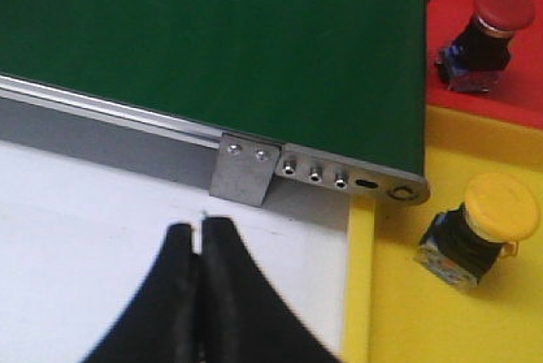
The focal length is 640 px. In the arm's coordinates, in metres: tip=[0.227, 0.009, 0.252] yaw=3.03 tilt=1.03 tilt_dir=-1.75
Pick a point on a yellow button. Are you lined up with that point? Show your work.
Yellow button: at (503, 211)
Spot straight below the gripper: below the picture
Gap right in the picture ~ 0.164 m
Gap up in the picture ~ 0.104 m
Picture right, in the arm's axes = (cos(yaw), sin(yaw)) = (cos(3.03), sin(3.03)) = (-0.994, 0.111)
Picture up, in the arm's axes = (-sin(yaw), cos(yaw)) = (-0.111, -0.994)
Move = gap right * picture right + gap up * picture up = 0.164 * (-0.994, 0.111) + 0.104 * (-0.111, -0.994) = (-0.175, -0.085) m
Goal = tip + move = (0.227, 0.009) + (-0.175, -0.085) = (0.052, -0.076) m
Distance to move = sqrt((-0.175)**2 + (-0.085)**2) = 0.195 m
Lined up (within 0.02 m)? 0.195 >= 0.02, so no
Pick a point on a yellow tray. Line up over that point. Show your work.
Yellow tray: at (517, 348)
Spot straight below the gripper: below the picture
Gap right in the picture ~ 0.195 m
Gap up in the picture ~ 0.061 m
Picture right, in the arm's axes = (cos(yaw), sin(yaw)) = (cos(3.03), sin(3.03)) = (-0.994, 0.111)
Picture up, in the arm's axes = (-sin(yaw), cos(yaw)) = (-0.111, -0.994)
Move = gap right * picture right + gap up * picture up = 0.195 * (-0.994, 0.111) + 0.061 * (-0.111, -0.994) = (-0.201, -0.039) m
Goal = tip + move = (0.227, 0.009) + (-0.201, -0.039) = (0.026, -0.030) m
Distance to move = sqrt((-0.201)**2 + (-0.039)**2) = 0.205 m
Already lined up (within 0.02 m)? 0.205 >= 0.02, so no
